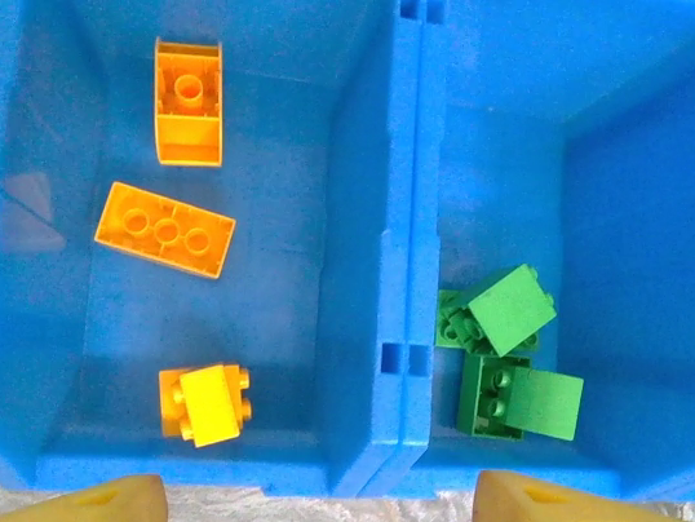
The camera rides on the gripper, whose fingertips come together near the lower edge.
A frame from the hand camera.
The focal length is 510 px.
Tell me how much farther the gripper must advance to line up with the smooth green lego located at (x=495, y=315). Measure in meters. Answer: 0.156
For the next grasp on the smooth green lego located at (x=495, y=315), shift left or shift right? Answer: right
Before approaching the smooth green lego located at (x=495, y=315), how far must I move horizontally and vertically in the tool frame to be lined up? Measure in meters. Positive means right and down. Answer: 0.087, 0.038
